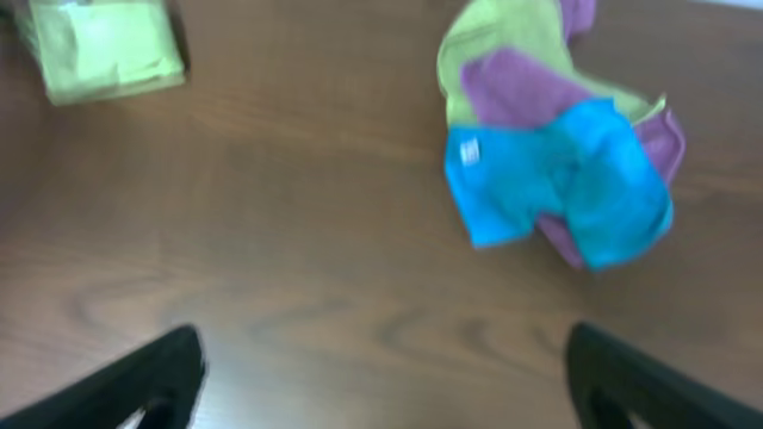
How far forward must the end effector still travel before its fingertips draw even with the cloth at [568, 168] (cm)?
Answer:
Roughly 37.3 cm ahead of the tips.
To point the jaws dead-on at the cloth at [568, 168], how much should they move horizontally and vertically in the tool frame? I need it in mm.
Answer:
It's 225 mm to the right and 72 mm down in the gripper's frame.
